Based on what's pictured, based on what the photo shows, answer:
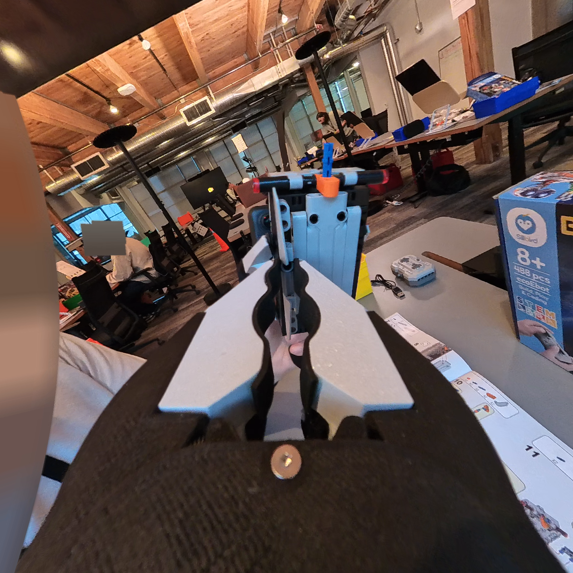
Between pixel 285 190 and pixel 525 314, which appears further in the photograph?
pixel 525 314

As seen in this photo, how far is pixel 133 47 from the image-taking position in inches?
156.10

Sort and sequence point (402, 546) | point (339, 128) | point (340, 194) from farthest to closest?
1. point (339, 128)
2. point (340, 194)
3. point (402, 546)

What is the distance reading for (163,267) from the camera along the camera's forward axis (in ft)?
11.025

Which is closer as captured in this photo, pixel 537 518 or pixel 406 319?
pixel 537 518

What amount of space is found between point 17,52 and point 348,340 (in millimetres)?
3425

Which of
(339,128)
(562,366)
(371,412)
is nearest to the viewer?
(371,412)

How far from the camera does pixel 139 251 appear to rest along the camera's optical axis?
129.85 inches

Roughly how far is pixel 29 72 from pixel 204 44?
12.845 feet

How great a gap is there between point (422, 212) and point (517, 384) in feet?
8.959

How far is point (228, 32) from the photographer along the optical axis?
4735 millimetres

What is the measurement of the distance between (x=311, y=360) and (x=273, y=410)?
43.4 centimetres

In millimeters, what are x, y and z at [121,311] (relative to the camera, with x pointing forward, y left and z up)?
(2506, 1578, -240)

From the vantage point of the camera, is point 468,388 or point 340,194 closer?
point 340,194

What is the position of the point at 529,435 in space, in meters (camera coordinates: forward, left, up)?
(0.274, -0.261, -0.159)

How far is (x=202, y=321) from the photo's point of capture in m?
0.091

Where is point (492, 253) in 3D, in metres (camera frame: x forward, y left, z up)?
(0.544, -0.443, 0.071)

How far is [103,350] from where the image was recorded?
0.400m

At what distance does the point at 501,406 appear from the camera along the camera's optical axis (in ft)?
1.001

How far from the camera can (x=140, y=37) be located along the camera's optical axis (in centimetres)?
358.1

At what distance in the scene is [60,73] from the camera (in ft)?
6.979

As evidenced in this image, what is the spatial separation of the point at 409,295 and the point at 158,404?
571mm
